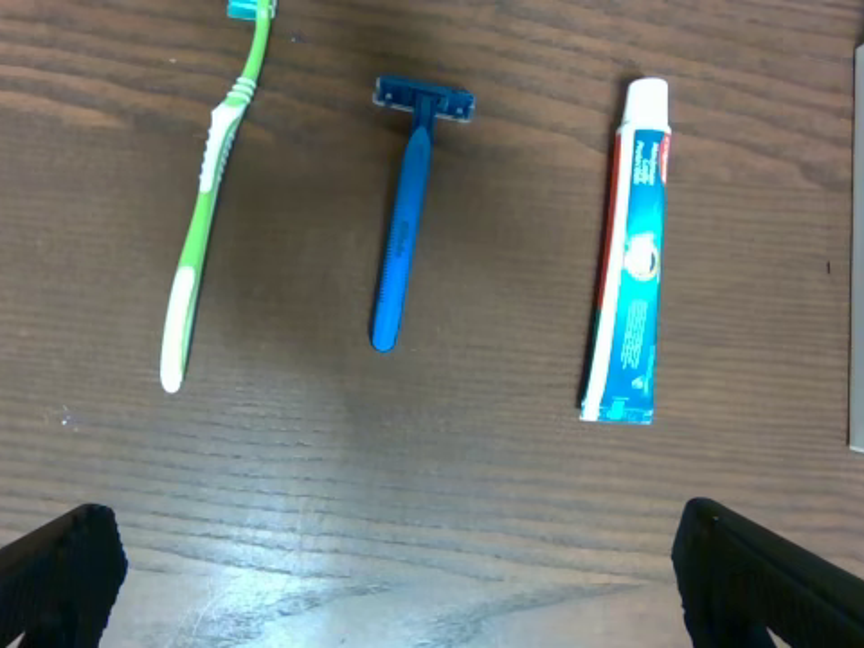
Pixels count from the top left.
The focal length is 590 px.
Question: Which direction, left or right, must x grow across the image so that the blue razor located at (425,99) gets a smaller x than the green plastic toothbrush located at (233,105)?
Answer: Left.

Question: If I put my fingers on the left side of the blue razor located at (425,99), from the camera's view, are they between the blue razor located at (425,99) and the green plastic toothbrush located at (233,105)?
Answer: Yes.

